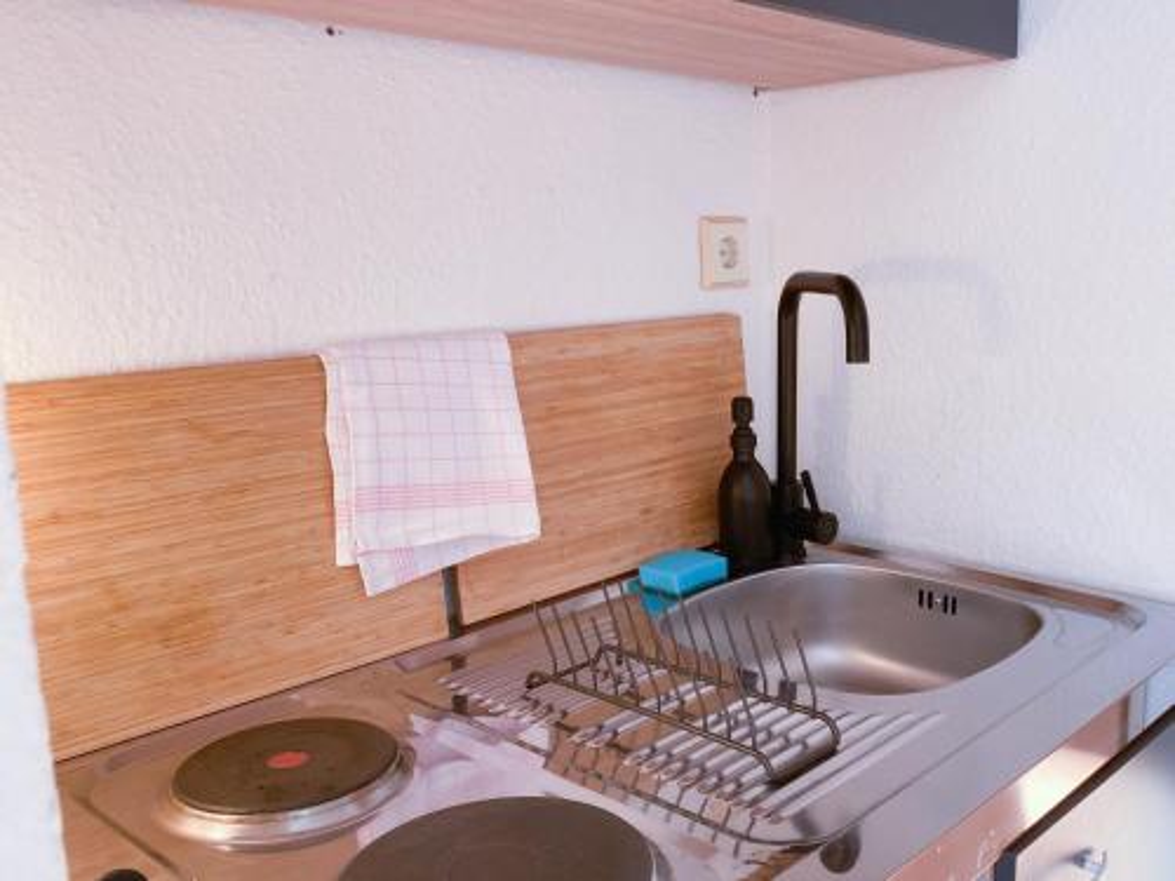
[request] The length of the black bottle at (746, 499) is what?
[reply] Looks like 0.21 m.
